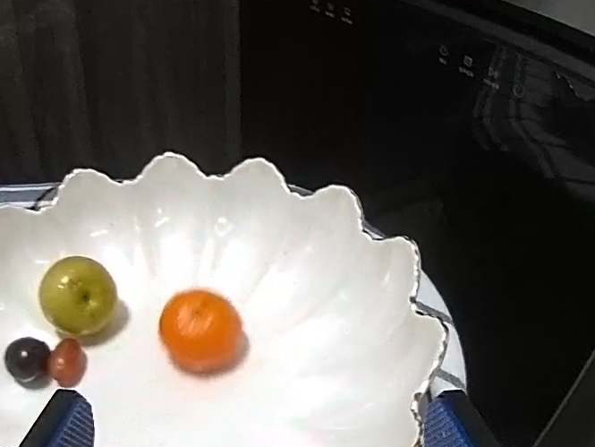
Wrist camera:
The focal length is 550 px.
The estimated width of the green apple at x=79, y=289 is 4.8 centimetres.
